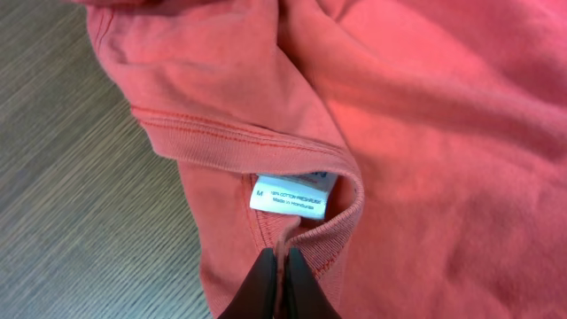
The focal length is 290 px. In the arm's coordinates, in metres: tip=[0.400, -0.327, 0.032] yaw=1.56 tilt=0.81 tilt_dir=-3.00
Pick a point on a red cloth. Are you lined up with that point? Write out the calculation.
Red cloth: pixel (400, 94)
Going straight down, the gripper lands at: (293, 262)
Error right in the image: about 0.053 m
Error up in the image: about 0.077 m
Image right, in the arm's axes = (cos(yaw), sin(yaw)) = (cos(1.56), sin(1.56)) = (0.011, 1.000)
Image up, in the arm's axes = (-sin(yaw), cos(yaw)) = (-1.000, 0.011)
Move = error right * image right + error up * image up = 0.053 * (0.011, 1.000) + 0.077 * (-1.000, 0.011) = (-0.076, 0.054) m
New position = tip + move = (0.400, -0.327) + (-0.076, 0.054) = (0.324, -0.273) m
Length of the move = sqrt((-0.076)^2 + 0.054^2) = 0.093 m
Lined up (within 0.02 m)? 0.093 >= 0.02, so no
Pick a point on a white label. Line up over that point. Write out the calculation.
White label: pixel (286, 194)
Going straight down, the gripper lands at: (293, 262)
Error right in the image: about -0.001 m
Error up in the image: about 0.028 m
Image right, in the arm's axes = (cos(yaw), sin(yaw)) = (cos(1.56), sin(1.56)) = (0.011, 1.000)
Image up, in the arm's axes = (-sin(yaw), cos(yaw)) = (-1.000, 0.011)
Move = error right * image right + error up * image up = -0.001 * (0.011, 1.000) + 0.028 * (-1.000, 0.011) = (-0.028, -0.001) m
New position = tip + move = (0.400, -0.327) + (-0.028, -0.001) = (0.372, -0.328) m
Length of the move = sqrt((-0.028)^2 + (-0.001)^2) = 0.028 m
Lined up already (within 0.02 m)? 0.028 >= 0.02, so no
